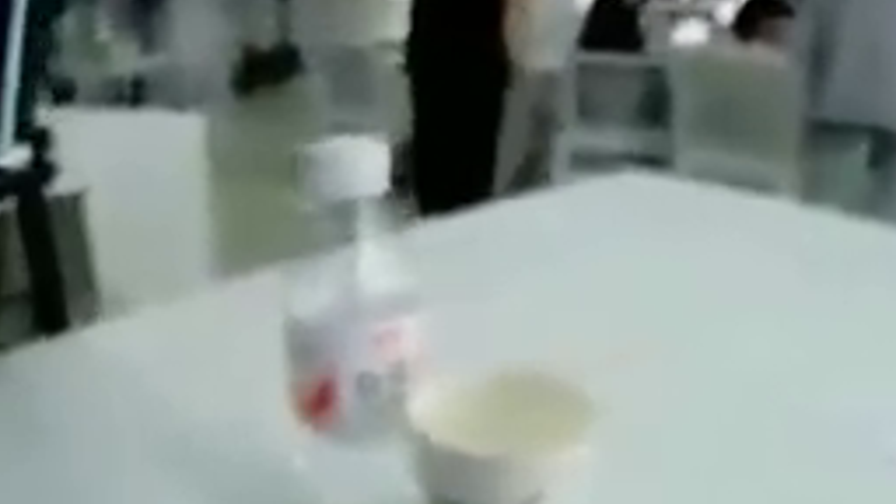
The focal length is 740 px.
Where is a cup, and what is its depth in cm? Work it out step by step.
Location: (502, 435)
Endpoints: (421, 477), (575, 477)
Apparent size = 575 − 421 = 154 px
Physical size ≈ 5.6 cm
Depth = focal length × physical size / apparent size = 740 × 5.6 / 154 = 26.9 cm
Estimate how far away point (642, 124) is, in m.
2.514
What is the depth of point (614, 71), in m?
2.503
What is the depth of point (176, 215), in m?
1.916
